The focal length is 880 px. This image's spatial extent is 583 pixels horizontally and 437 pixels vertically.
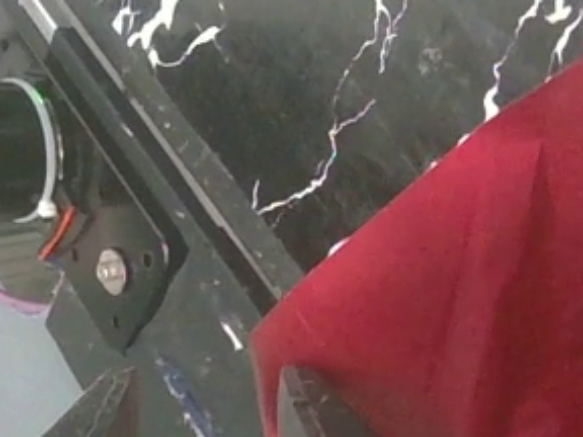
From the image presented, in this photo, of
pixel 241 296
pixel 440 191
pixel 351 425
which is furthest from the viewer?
pixel 241 296

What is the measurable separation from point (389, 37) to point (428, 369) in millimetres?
134

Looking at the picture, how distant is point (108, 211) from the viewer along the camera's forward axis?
37.0 centimetres

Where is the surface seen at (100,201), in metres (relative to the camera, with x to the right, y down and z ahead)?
(-0.082, -0.007, 0.372)

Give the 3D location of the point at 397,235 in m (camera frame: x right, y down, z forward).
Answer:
(0.017, 0.003, 0.143)

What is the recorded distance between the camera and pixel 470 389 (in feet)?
0.499

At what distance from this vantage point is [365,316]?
14.4 cm

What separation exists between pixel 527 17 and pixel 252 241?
12.7 cm

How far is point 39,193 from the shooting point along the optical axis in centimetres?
37.5

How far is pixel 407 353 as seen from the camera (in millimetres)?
147

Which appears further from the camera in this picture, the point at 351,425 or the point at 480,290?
the point at 480,290

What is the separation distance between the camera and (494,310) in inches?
5.90

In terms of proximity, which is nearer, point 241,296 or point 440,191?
point 440,191

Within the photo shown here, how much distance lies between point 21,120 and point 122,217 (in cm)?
6.0

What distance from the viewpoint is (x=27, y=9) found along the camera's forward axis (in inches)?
15.86

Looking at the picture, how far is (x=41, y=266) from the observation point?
0.420 meters

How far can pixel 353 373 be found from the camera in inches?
5.76

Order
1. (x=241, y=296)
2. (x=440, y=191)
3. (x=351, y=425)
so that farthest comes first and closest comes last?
(x=241, y=296)
(x=440, y=191)
(x=351, y=425)

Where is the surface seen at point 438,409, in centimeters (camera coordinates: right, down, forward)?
(2.5, 3.3, 15.1)

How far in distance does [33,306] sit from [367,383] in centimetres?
32.4

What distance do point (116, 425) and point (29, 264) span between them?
13.42 inches

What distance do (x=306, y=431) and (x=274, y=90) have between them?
201mm
